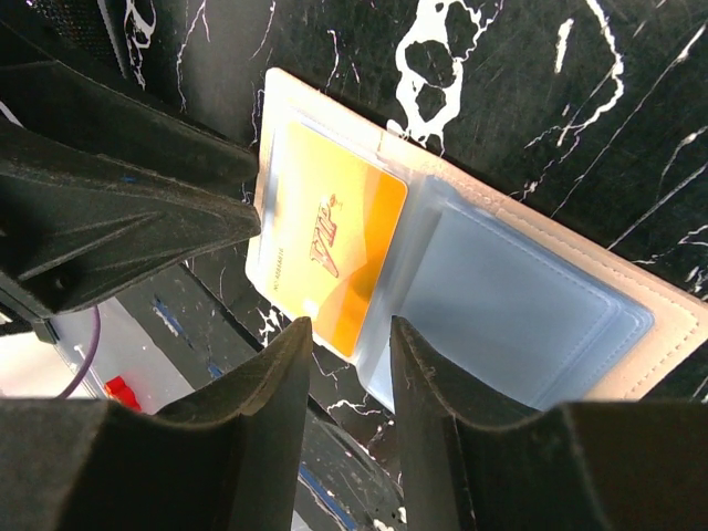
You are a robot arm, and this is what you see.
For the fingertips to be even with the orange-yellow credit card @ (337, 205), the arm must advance 3.9 cm.
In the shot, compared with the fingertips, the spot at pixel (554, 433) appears lower.
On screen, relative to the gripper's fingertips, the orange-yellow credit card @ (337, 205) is higher.
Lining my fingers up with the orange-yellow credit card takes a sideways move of 0.5 cm left.
